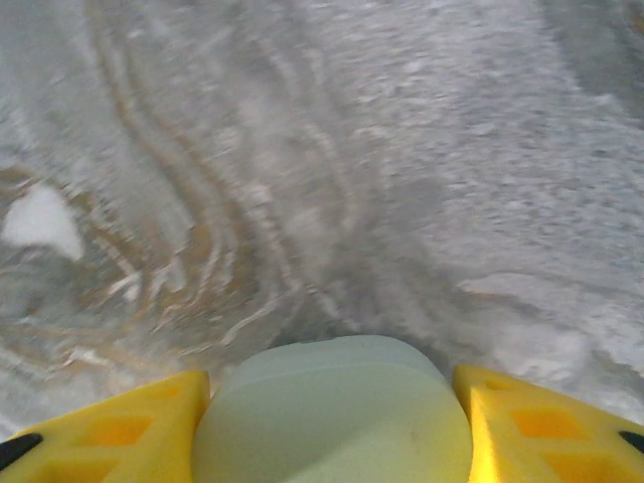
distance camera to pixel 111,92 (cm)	10
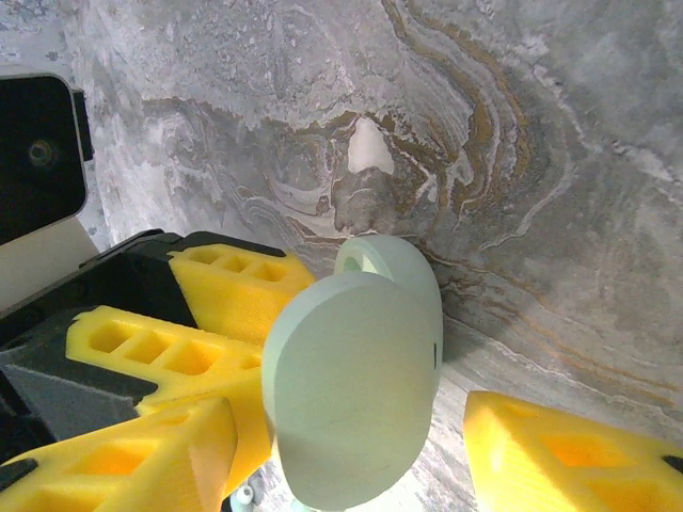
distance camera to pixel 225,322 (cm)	14
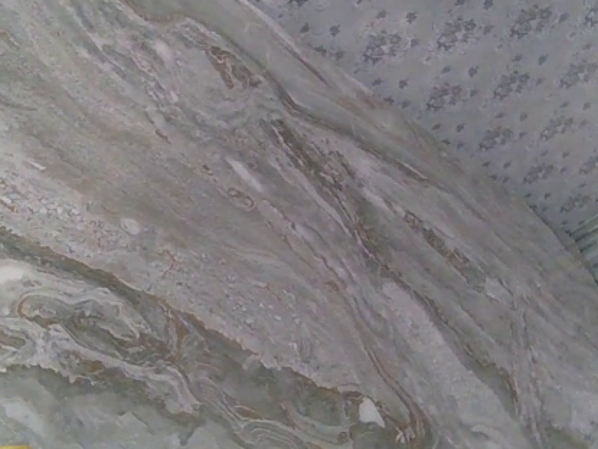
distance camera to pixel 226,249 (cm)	34
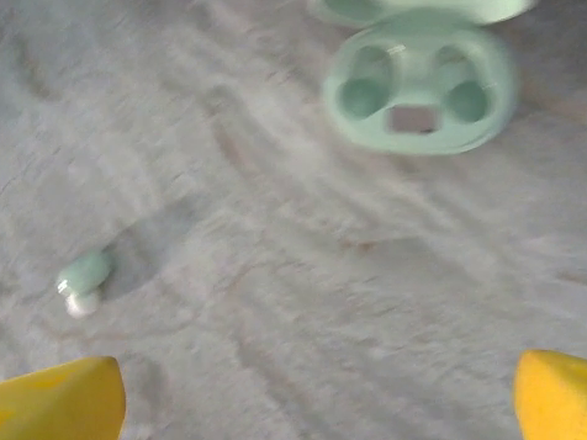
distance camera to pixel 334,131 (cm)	17
